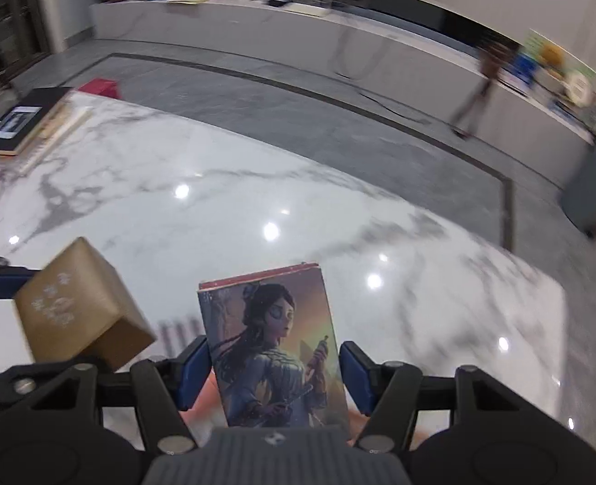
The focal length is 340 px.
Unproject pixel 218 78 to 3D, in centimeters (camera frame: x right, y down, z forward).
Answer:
(-37.1, -79.3, 147.8)

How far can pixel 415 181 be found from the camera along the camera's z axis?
1157 millimetres

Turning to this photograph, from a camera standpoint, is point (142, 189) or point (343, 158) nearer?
point (142, 189)

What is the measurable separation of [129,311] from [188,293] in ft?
0.80

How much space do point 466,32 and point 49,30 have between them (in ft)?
8.96

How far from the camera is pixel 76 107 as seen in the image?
1.880 feet

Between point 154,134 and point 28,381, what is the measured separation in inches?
21.01

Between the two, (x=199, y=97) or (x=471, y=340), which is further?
(x=199, y=97)

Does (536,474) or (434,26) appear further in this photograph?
(434,26)

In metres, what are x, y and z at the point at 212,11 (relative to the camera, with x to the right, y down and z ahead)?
(-0.433, -1.243, 1.483)

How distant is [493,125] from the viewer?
51.74 inches

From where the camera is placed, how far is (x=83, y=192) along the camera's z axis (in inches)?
17.75

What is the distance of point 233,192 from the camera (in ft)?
1.55

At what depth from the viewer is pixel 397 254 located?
0.44 meters

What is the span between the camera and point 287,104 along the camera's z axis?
1364mm

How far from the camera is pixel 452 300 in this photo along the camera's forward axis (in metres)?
0.40

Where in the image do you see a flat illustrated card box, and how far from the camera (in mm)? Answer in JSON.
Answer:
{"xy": [278, 350], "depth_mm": 124}

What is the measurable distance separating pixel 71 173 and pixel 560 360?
0.82 meters
